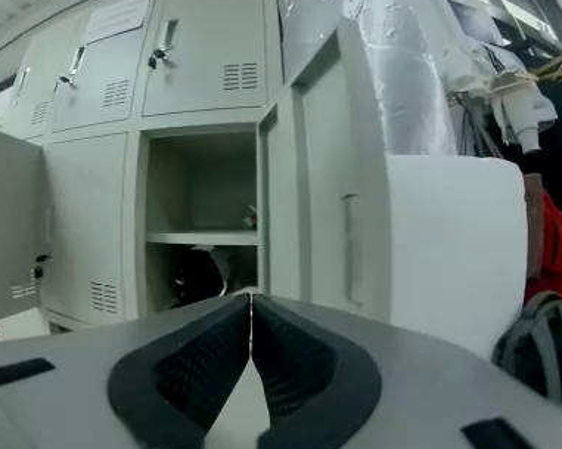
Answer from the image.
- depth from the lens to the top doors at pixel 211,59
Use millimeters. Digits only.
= 373
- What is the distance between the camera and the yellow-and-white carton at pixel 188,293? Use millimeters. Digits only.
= not in frame
